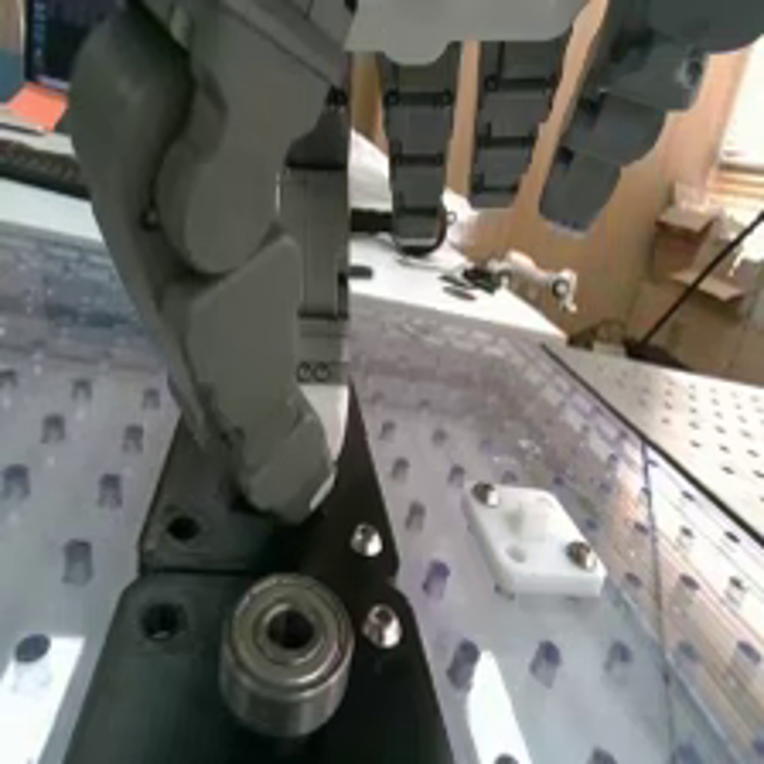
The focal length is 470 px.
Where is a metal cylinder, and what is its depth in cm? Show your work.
Location: (288, 656)
Opposite edges: (224, 645), (348, 666)
Apparent size = √((348 − 224)² + (666 − 645)²) = 126 px
Physical size ≈ 2.2 cm
Depth = focal length × physical size ÷ apparent size = 470 × 2.2 ÷ 126 = 8.2 cm
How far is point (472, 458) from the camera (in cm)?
21.1
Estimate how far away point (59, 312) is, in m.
0.23
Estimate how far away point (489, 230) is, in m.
2.75
